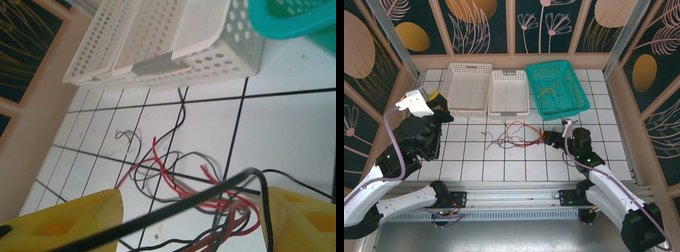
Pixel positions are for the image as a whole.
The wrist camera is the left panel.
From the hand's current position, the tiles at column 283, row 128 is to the right.
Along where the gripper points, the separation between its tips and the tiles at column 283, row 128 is 12.8 cm.
